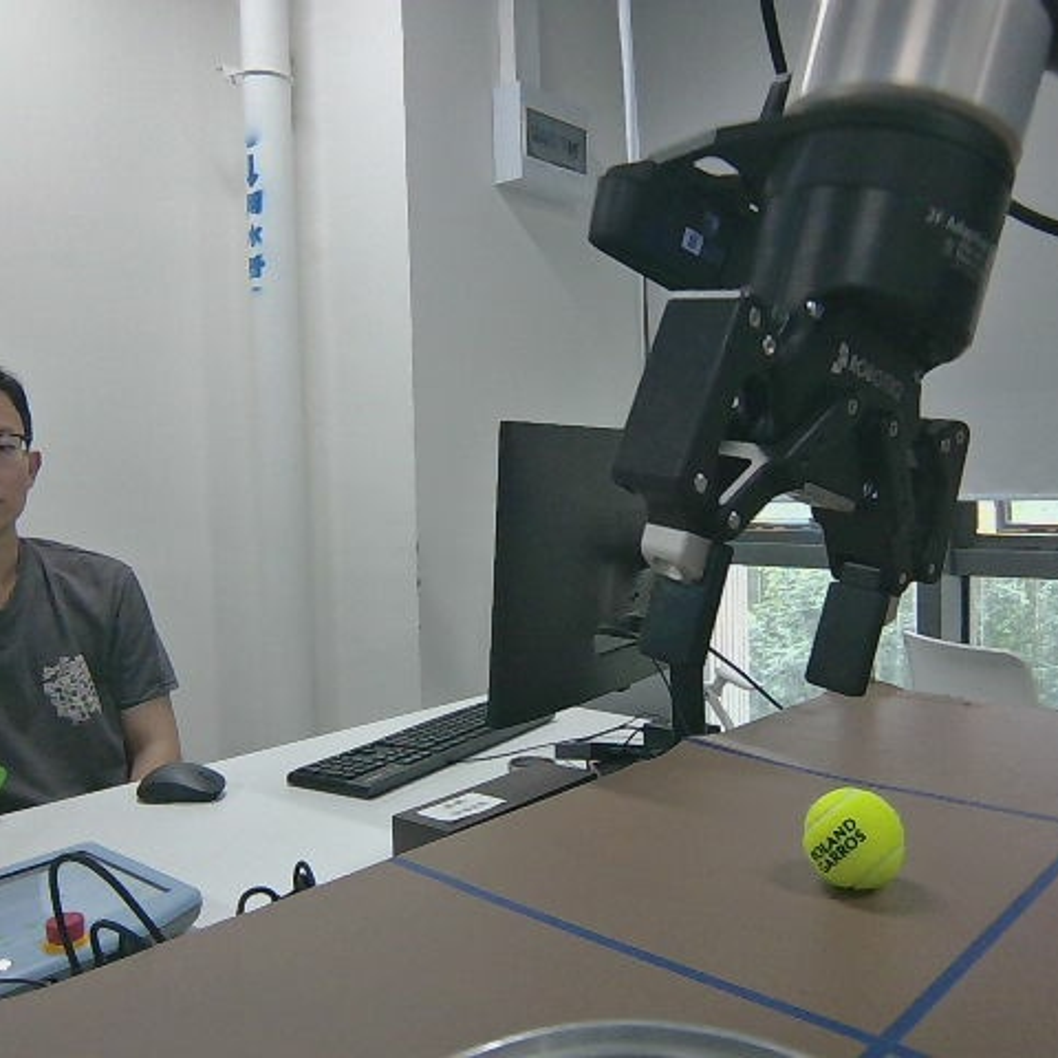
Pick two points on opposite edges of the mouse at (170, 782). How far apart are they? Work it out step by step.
Physical size ~ 9.9 cm
Edge pixels: (139, 784), (222, 779)
Size in the image = sqrt((222 - 139)**2 + (784 - 779)**2) = 83 px
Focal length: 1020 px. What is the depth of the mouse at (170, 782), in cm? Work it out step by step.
Distance = focal length * physical size / size in the image = 1020 * 9.9 / 83 = 121.7 cm
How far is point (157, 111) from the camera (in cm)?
254.0
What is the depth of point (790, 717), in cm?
119.0
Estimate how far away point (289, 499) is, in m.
2.554
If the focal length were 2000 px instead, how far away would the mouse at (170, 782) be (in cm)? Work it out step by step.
Distance = focal length * physical size / size in the image = 2000 * 9.9 / 83 = 238.6 cm
